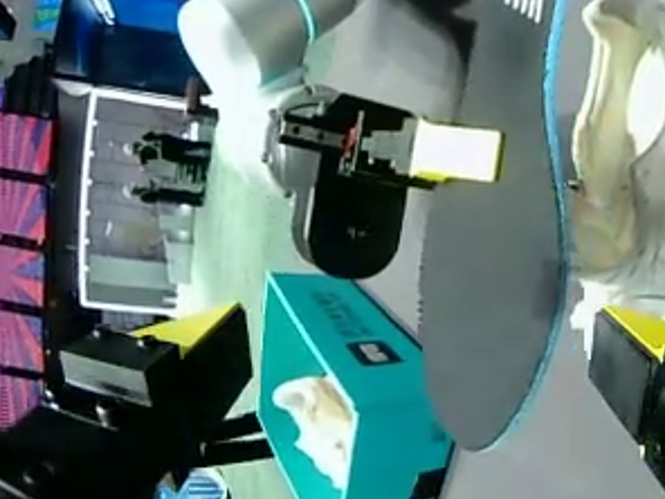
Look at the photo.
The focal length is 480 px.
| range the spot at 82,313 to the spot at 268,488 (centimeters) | 412 |
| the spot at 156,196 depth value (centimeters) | 662 |
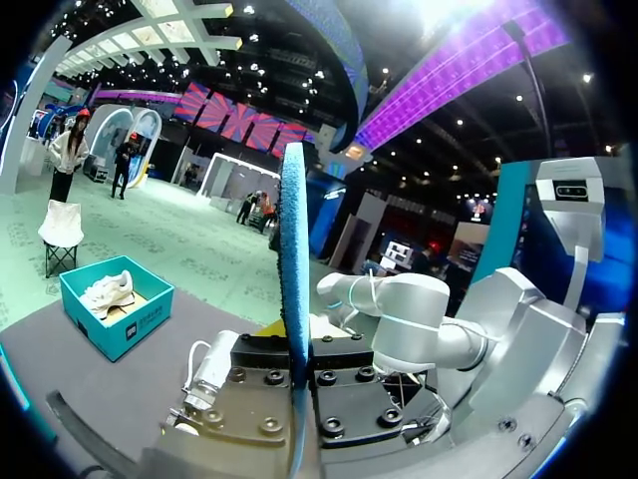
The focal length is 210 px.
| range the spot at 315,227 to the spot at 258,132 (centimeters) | 389 |
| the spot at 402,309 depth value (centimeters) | 33 |
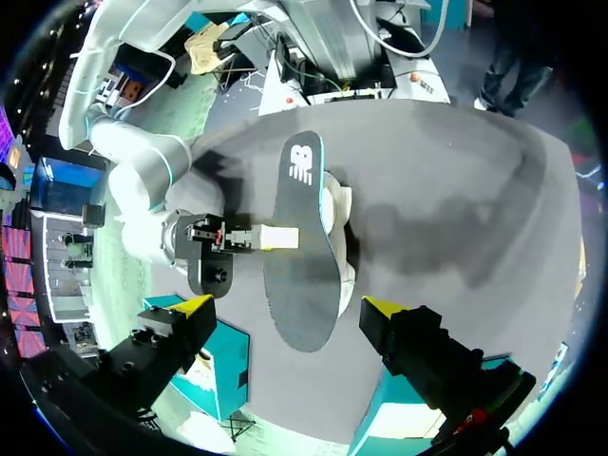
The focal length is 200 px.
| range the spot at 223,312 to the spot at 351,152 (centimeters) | 54 |
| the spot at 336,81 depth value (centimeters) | 67 |
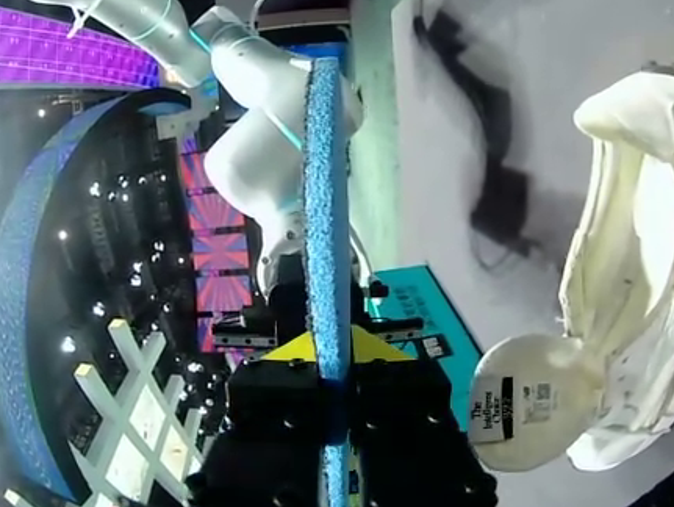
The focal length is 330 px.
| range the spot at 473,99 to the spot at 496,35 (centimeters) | 11 |
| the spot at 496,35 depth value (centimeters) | 30 |
